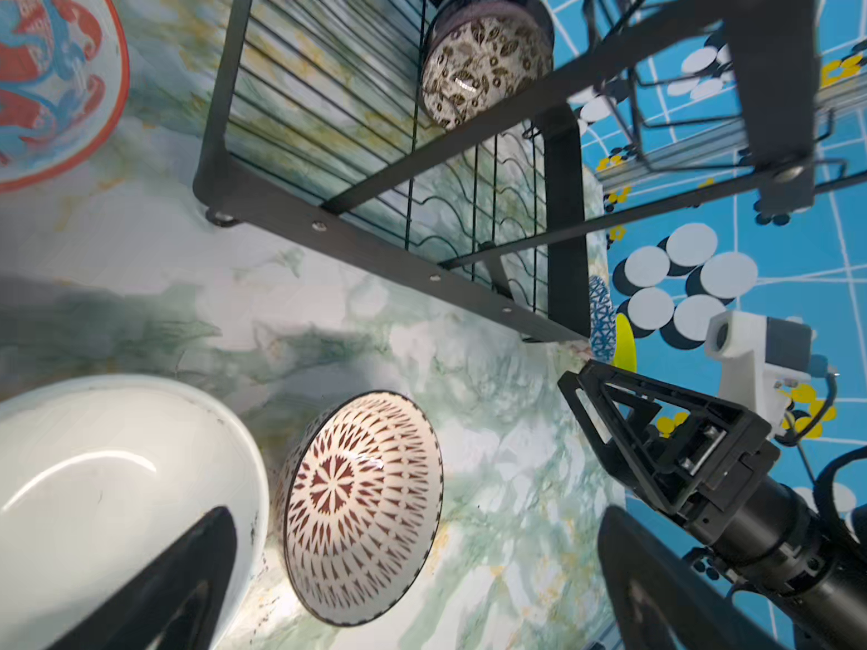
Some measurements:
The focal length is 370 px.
The distance between the lens and the dish rack near column 331, row 163 is 29 cm.
The gripper's remaining advance to be level with the pink patterned bowl near column 360, row 490 is 12 cm.
To face the dish rack near column 331, row 163 head-on, the arm should shift in its camera frame up.
The side-to-side move that centers the gripper on the pink patterned bowl near column 360, row 490 is 3 cm to the left.
With respect to the fingers, the dish rack near column 331, row 163 is located on the left.
